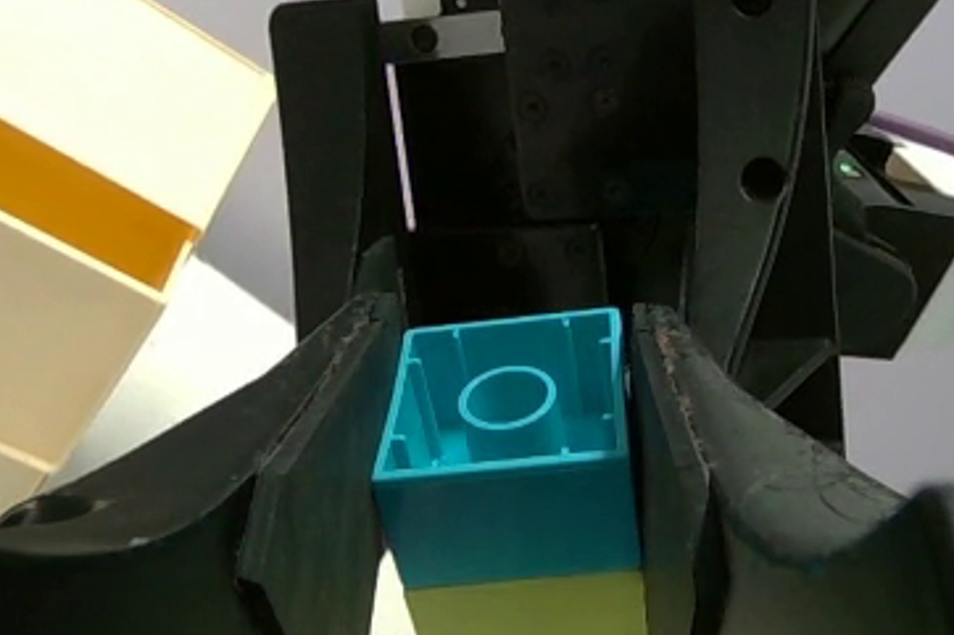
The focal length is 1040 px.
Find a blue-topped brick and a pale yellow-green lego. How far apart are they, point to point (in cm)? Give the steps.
Blue-topped brick: at (504, 454), depth ≈ 12.7 cm
Pale yellow-green lego: at (504, 631), depth ≈ 13.5 cm
Gap across the image ≈ 2.5 cm
Depth gap = 13.5 − 12.7 = 0.8 cm
Distance = √(gap across the image² + depth gap²) = √(2.5² + 0.8²) = 2.6 cm
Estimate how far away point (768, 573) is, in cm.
5.7
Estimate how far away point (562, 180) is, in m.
0.213
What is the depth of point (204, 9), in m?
0.812
